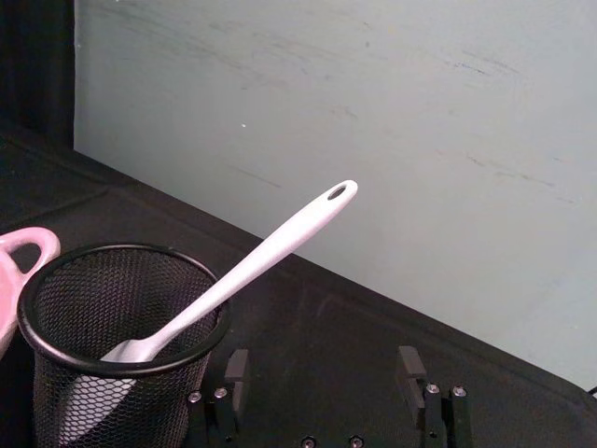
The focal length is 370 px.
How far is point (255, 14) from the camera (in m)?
0.656
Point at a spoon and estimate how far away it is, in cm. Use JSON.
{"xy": [90, 405], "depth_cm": 15.1}
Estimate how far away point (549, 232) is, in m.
0.640
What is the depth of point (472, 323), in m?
0.748
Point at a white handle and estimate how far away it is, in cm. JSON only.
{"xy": [308, 221], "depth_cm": 17.9}
